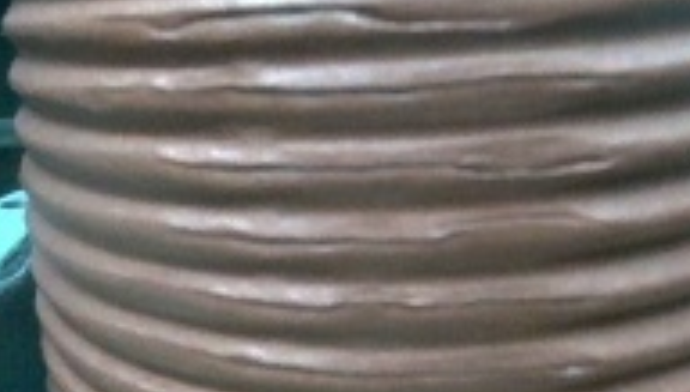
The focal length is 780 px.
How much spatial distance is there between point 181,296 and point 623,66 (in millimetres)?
32

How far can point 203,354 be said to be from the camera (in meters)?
0.053

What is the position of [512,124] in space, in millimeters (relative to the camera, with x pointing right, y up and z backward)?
(10, 4, -46)

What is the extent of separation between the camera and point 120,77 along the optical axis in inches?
2.04

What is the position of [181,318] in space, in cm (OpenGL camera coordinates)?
(-1.1, -0.8, -5.4)

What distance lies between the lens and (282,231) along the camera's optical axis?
0.162 ft

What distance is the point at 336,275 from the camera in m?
0.049

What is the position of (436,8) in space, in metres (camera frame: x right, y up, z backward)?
(0.005, 0.011, -0.045)

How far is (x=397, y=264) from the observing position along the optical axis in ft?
0.159

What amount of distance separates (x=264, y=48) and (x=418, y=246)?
0.015 m

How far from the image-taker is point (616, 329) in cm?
5.0

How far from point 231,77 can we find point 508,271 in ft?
0.068

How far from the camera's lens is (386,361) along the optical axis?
0.164 ft

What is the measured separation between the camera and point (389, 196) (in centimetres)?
4.8

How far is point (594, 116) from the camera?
47mm

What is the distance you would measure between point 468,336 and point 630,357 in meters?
0.011
